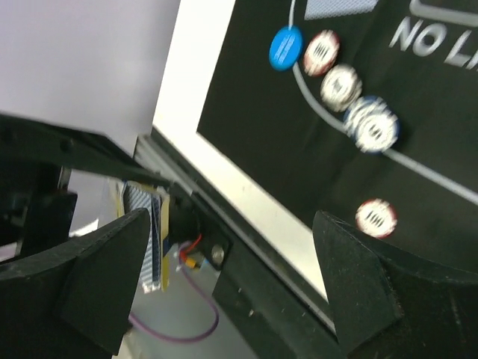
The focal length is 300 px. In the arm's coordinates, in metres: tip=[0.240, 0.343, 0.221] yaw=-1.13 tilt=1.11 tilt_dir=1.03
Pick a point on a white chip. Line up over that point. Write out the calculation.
White chip: at (340, 89)
Where the gripper would land: (393, 193)
Gap right in the image ≈ -0.049 m
Gap up in the image ≈ 0.112 m
Image right, in the arm's axes = (cos(yaw), sin(yaw)) = (cos(-1.13), sin(-1.13)) = (0.427, -0.904)
Image up, in the arm's axes = (-sin(yaw), cos(yaw)) = (0.904, 0.427)
Move = gap right × image right + gap up × image up = -0.049 × (0.427, -0.904) + 0.112 × (0.904, 0.427) = (0.080, 0.092) m
Goal = tip + move = (0.240, 0.343) + (0.080, 0.092) = (0.320, 0.435) m
Length of the move = √(0.080² + 0.092²) = 0.122 m
Lined up before the move (within 0.02 m)? 0.122 ≥ 0.02, so no
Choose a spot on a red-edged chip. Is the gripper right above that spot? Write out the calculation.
Red-edged chip: at (321, 54)
Where the gripper would land: (393, 193)
Gap right in the image ≈ -0.074 m
Gap up in the image ≈ 0.157 m
Image right, in the arm's axes = (cos(yaw), sin(yaw)) = (cos(-1.13), sin(-1.13)) = (0.427, -0.904)
Image up, in the arm's axes = (-sin(yaw), cos(yaw)) = (0.904, 0.427)
Move = gap right × image right + gap up × image up = -0.074 × (0.427, -0.904) + 0.157 × (0.904, 0.427) = (0.110, 0.134) m
Goal = tip + move = (0.240, 0.343) + (0.110, 0.134) = (0.350, 0.477) m
Length of the move = √(0.110² + 0.134²) = 0.173 m
Lined up (within 0.02 m)? 0.173 ≥ 0.02, so no
